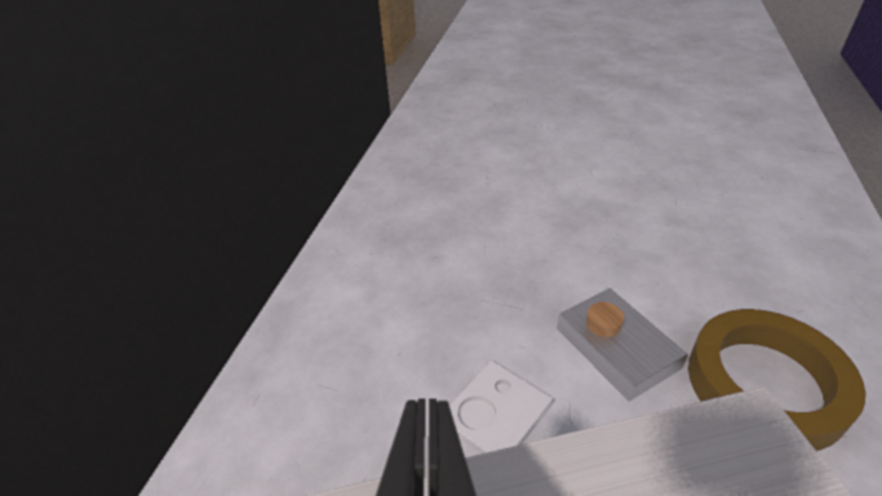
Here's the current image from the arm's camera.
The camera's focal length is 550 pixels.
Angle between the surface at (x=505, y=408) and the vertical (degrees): 90
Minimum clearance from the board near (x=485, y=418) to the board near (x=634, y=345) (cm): 5
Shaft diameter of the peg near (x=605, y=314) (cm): 3
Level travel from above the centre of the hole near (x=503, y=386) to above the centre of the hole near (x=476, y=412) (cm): 3
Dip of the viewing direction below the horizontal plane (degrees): 41
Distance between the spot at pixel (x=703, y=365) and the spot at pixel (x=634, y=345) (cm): 5
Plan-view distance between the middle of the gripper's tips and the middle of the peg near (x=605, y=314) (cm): 23
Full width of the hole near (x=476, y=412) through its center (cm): 3
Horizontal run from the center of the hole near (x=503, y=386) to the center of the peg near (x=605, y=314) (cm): 10
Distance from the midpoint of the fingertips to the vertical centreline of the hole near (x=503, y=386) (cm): 15
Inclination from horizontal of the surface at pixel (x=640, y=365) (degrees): 0
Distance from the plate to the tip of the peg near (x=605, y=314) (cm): 1
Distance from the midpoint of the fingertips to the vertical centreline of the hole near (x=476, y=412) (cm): 12
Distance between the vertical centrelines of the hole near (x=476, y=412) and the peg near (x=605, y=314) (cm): 13
